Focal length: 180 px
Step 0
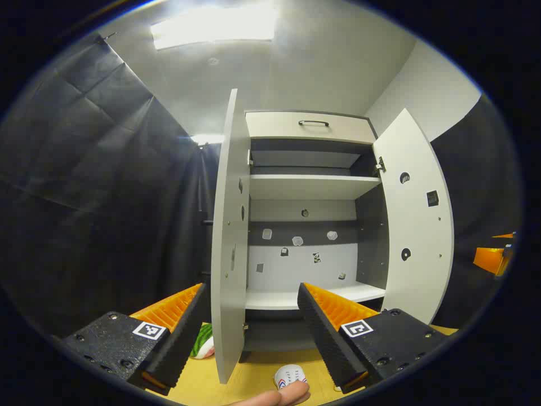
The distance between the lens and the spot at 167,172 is 80.7 cm.
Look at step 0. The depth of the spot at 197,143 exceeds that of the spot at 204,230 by 16.7 cm.
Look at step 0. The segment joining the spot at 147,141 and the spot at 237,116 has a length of 55.0 cm.
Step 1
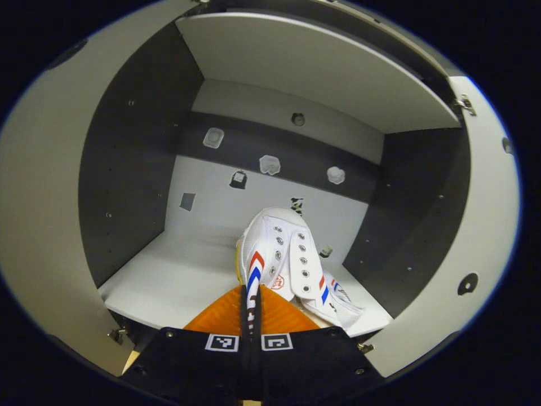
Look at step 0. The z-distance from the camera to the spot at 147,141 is 62.4 cm.
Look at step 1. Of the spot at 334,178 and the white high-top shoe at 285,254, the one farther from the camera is the spot at 334,178.
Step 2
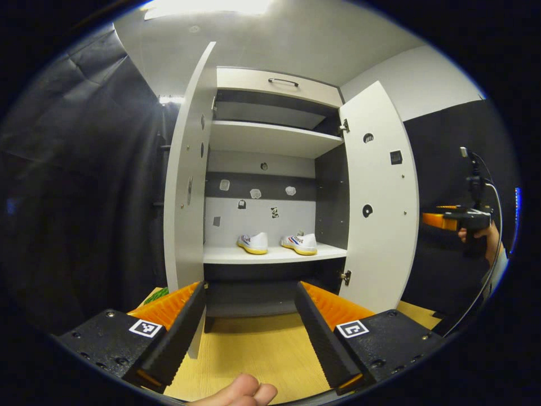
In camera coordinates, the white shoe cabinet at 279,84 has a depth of 53.4 cm.
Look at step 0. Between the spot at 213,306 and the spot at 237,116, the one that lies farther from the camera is the spot at 237,116.
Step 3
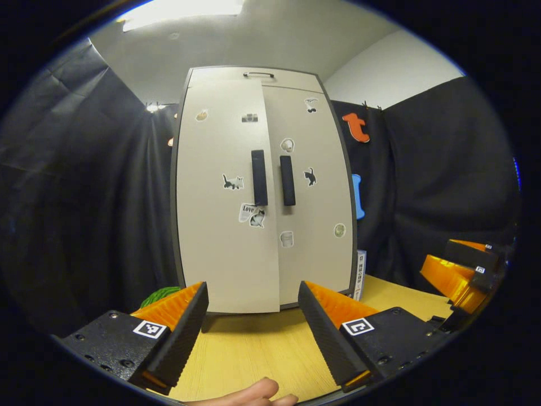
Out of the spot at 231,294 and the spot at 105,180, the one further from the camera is the spot at 105,180.
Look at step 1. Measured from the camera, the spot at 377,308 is 25.1 cm away.
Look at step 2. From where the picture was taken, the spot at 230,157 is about 73.3 cm away.
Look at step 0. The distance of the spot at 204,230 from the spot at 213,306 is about 89.6 cm.
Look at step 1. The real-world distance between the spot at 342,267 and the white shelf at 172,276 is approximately 41.7 cm.
